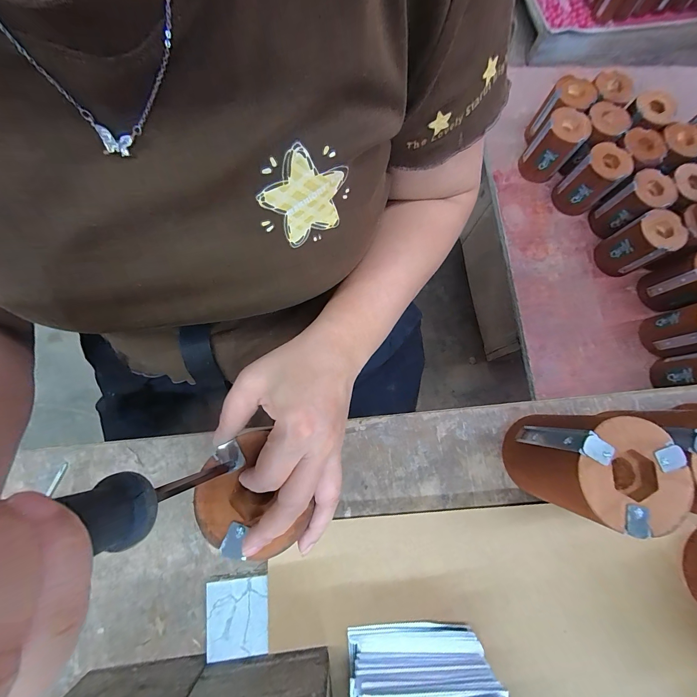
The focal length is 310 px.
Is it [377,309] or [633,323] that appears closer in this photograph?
[377,309]

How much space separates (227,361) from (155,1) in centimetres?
21.7

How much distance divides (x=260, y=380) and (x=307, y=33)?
0.541ft

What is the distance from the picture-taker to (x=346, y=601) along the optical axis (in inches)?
10.39

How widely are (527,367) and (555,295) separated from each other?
6.08 inches

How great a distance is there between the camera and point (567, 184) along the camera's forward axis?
0.609 m

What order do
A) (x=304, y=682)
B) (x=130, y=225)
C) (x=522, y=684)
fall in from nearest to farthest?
(x=130, y=225) → (x=304, y=682) → (x=522, y=684)

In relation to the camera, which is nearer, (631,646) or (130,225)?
(130,225)

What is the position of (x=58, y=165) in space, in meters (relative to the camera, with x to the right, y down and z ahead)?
(-0.124, -0.078, 0.131)

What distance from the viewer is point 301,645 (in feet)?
0.835

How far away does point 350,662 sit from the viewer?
9.77 inches

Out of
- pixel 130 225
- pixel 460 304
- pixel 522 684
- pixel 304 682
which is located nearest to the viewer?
pixel 130 225

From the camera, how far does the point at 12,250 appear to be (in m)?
0.145

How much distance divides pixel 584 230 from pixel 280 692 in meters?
0.846

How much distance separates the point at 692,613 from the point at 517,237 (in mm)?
588

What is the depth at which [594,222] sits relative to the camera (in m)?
0.630

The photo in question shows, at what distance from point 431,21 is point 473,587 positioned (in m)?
0.388

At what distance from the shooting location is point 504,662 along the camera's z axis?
25.7cm

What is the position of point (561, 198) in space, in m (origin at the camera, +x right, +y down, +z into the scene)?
(0.434, -0.305, 0.625)

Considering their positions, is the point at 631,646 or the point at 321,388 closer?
the point at 321,388

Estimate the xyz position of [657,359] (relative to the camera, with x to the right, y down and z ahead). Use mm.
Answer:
(588, 22, 584)

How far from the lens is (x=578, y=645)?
26.7 cm

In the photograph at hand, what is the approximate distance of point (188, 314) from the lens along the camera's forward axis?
7.70 inches
